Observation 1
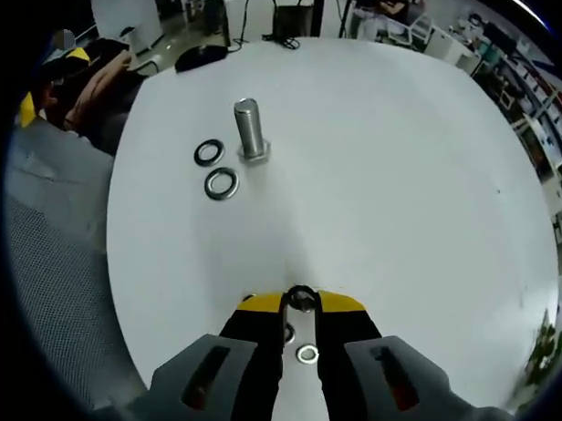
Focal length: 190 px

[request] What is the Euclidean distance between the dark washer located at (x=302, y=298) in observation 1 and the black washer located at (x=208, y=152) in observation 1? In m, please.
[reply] 0.172 m.
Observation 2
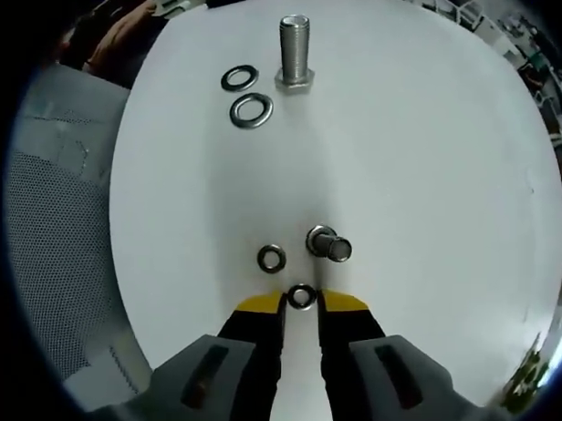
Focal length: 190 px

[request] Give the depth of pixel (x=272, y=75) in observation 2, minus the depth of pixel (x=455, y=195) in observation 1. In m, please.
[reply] -0.030 m.
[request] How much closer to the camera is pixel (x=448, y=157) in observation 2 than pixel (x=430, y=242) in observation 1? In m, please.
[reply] 0.033 m.
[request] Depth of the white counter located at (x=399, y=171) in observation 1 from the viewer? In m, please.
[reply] 0.185 m.
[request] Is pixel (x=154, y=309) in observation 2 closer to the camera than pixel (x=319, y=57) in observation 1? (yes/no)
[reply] Yes.
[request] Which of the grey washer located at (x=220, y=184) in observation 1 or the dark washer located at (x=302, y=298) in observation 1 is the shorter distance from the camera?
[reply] The dark washer.
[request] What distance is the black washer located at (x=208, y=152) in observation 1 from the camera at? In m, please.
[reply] 0.196 m.
